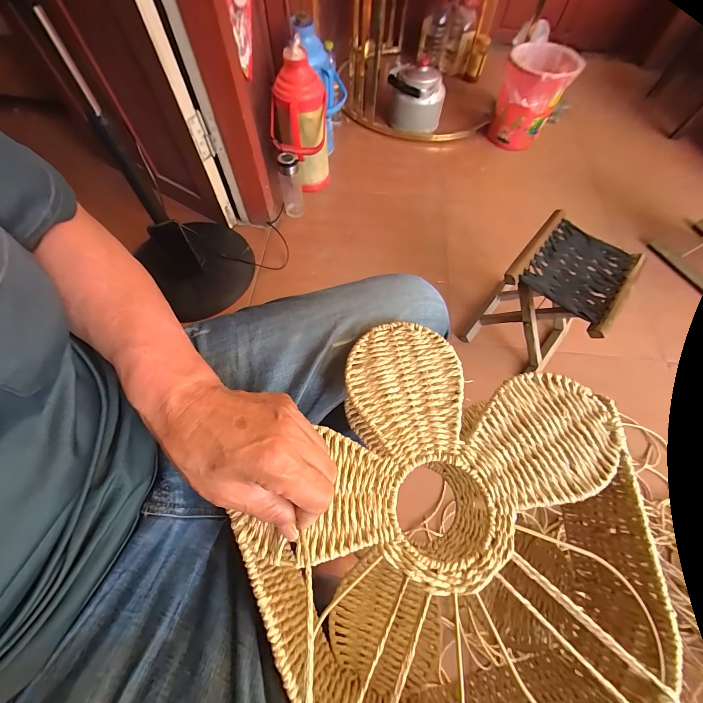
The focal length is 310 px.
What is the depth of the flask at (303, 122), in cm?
98.3
